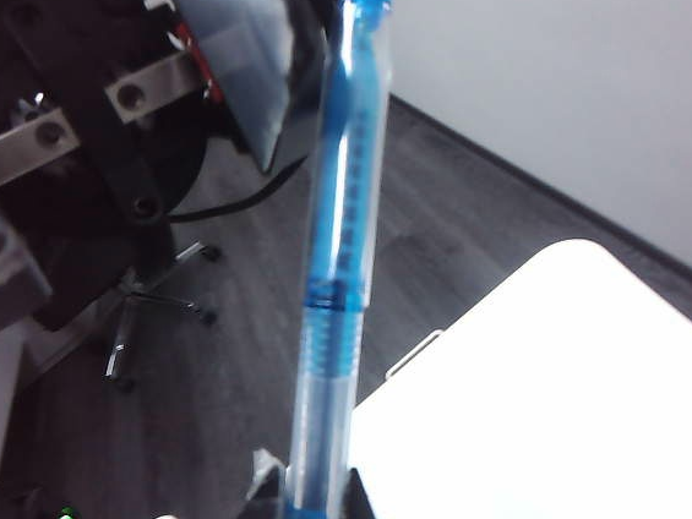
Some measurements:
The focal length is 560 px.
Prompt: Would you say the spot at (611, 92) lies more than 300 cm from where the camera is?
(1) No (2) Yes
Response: (1)

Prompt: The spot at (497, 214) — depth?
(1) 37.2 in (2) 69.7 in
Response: (2)

